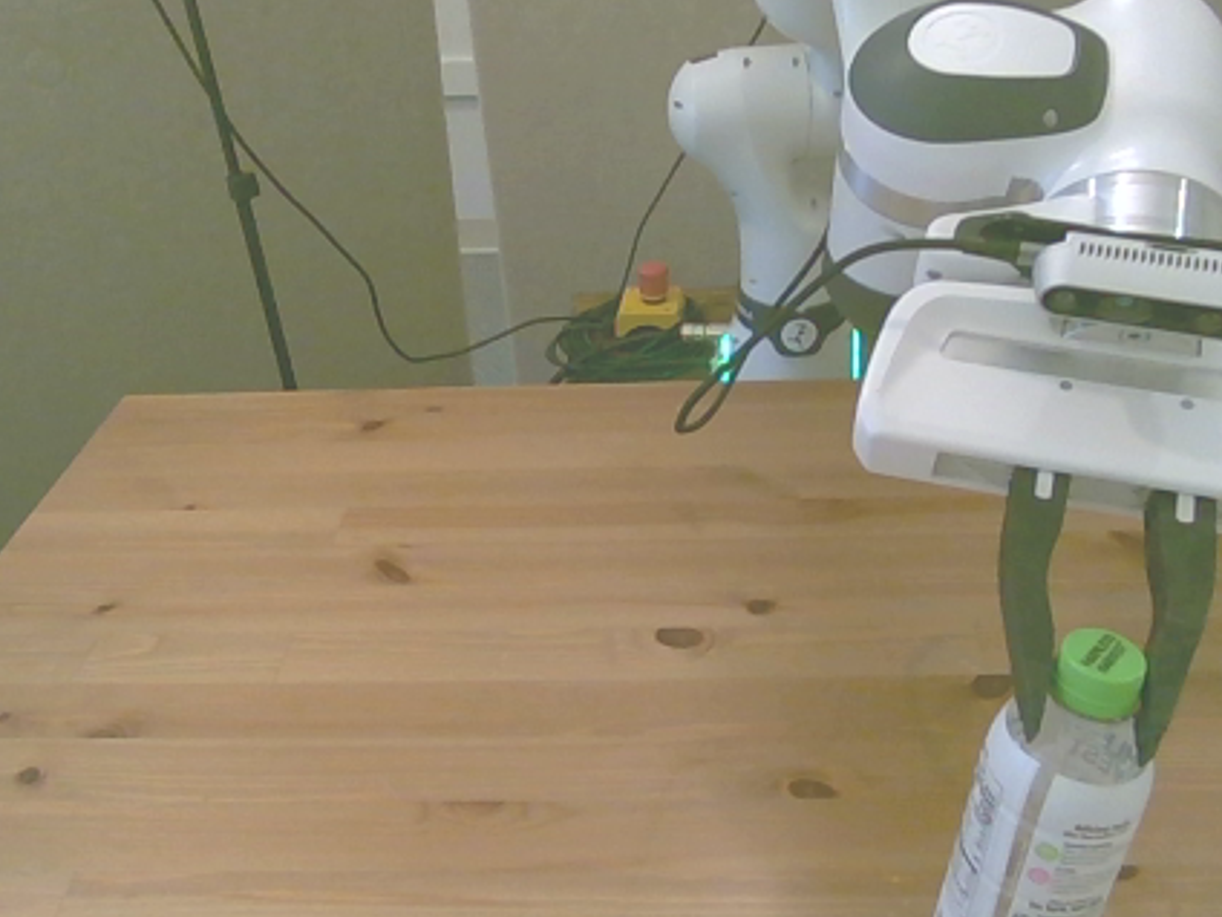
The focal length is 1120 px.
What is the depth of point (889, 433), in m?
0.436
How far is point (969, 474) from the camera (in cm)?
45.3
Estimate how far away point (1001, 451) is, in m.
0.426
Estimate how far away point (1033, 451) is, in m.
0.423
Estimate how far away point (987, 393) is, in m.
0.436
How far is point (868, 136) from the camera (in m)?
0.489
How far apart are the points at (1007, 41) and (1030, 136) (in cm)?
4.3
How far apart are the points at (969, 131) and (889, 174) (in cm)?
4.0
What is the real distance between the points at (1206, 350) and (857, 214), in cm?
16.8
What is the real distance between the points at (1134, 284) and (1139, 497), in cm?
8.3
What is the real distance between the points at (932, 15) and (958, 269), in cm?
12.1
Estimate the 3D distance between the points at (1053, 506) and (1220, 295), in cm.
10.5
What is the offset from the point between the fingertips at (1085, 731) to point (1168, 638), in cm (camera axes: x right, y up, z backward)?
2.9, 3.2, 0.0
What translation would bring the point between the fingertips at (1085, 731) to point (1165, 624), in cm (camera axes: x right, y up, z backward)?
2.9, 3.7, -0.3
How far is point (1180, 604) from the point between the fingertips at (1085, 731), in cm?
5.6
